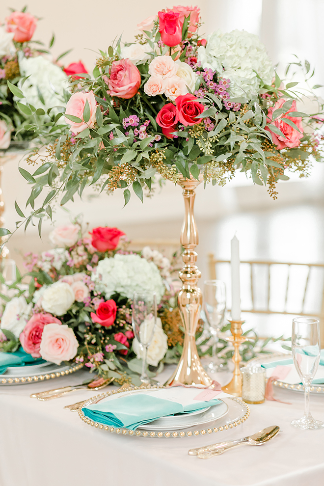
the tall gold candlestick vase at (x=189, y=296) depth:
186.5 cm.
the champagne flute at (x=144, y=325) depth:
185.4 cm.
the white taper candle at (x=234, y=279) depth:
185.5 cm.
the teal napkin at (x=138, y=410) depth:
160.4 cm.
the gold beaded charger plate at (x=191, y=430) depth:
158.3 cm.
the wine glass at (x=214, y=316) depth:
199.2 cm.
